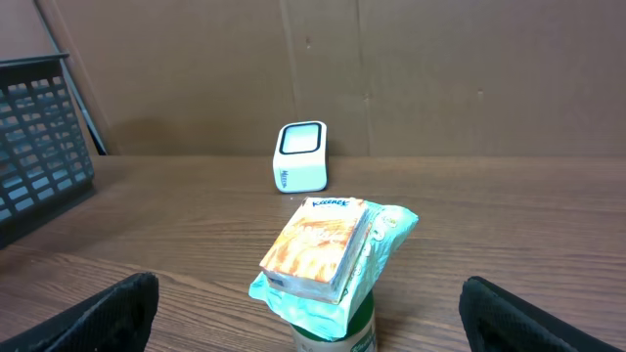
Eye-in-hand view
What forward distance along the gripper's pointing direction separates the fingertips from the teal bag at pixel 323,318?
6.8 centimeters
how far left or right do the fingers have to go to be in line with the teal bag at pixel 323,318
Right: 0.8 centimeters
